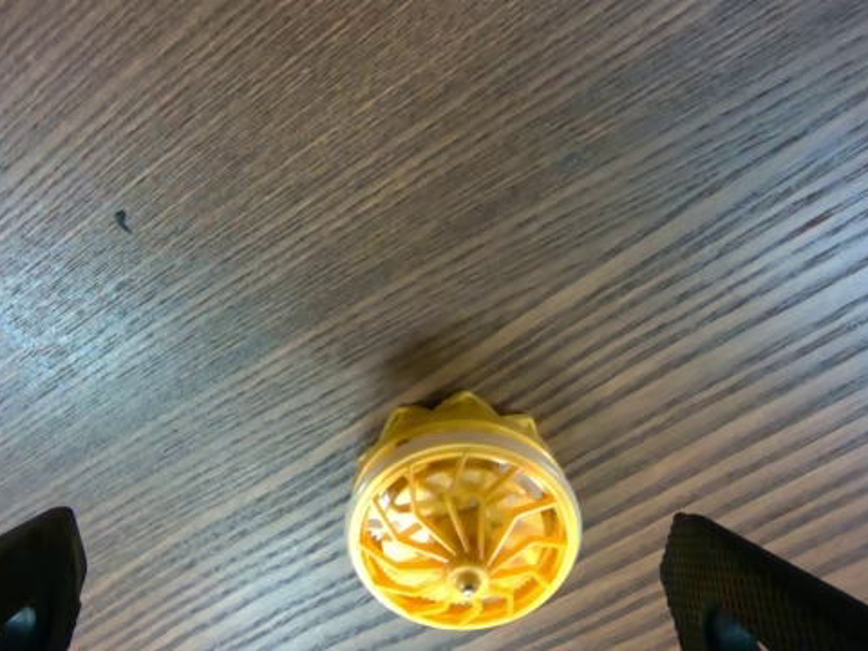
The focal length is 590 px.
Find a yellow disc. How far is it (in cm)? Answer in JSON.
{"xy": [462, 512], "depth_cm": 12.2}
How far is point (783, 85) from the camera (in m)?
0.116
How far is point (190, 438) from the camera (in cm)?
15.1
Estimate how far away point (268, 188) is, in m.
0.130
